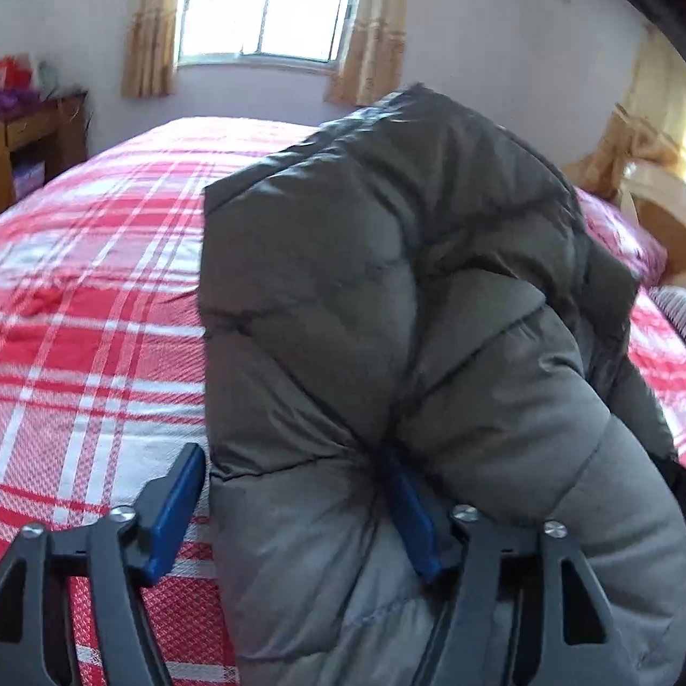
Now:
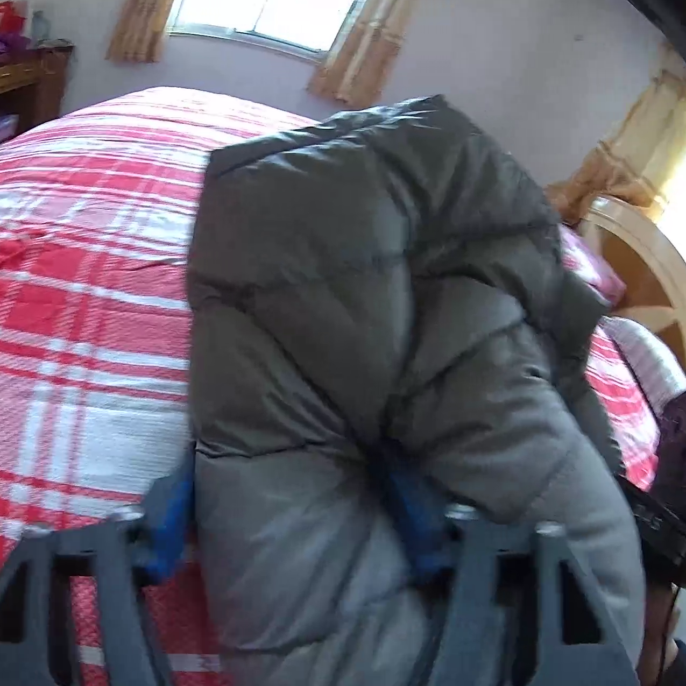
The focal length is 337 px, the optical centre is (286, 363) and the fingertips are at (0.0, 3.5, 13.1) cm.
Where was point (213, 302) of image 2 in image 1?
[221, 331]
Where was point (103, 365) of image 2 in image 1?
[139, 395]
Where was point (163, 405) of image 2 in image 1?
[194, 430]
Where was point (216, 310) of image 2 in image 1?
[222, 338]
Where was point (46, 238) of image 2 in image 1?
[79, 281]
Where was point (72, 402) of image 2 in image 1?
[109, 432]
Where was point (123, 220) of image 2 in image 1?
[152, 256]
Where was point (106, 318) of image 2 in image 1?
[140, 351]
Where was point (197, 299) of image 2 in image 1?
[209, 328]
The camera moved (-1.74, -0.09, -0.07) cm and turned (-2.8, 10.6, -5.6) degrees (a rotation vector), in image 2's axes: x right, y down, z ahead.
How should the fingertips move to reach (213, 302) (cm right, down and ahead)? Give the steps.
Same point in image 1: (221, 331)
Lens distortion: small
Corrected for the turn = (221, 331) rotated by (2.8, -10.6, 5.6) degrees = (157, 302)
Disparity in x = 157 − 213 = -56 px
Pixels from centre = 157 − 286 = -129 px
Depth = (focal length × move right − pixels from centre × move ahead) ÷ disparity = (337 × (-1.74) − (-129) × (-0.07)) ÷ (-56) = (-586.38 − 9.03) ÷ (-56) = -595.41 ÷ (-56) = 10.6 cm
Right of the camera = (x − centre x) × depth ÷ focal length = (213 − 286) × 10.6 ÷ 337 = -2.3 cm
Down from the camera = (y − centre y) × depth ÷ focal length = (302 − 363) × 10.6 ÷ 337 = -1.9 cm
Offset = (right, down, depth) − fingertips = (-2.3, -1.9, 10.6) − (0.0, 3.5, 13.1) = (-2.3, -5.4, -2.5) cm
Between the fingers? no
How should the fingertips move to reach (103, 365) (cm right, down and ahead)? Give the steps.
Same point in image 1: (139, 395)
Lens distortion: too large to triangulate
Depth by eye ≈ 14.5 cm
Right of the camera ≈ -8.8 cm
Down from the camera ≈ 0.1 cm
Offset = (right, down, depth) − fingertips = (-8.8, 0.1, 14.5) − (0.0, 3.5, 13.1) = (-8.8, -3.4, 1.4) cm
Between the fingers? no
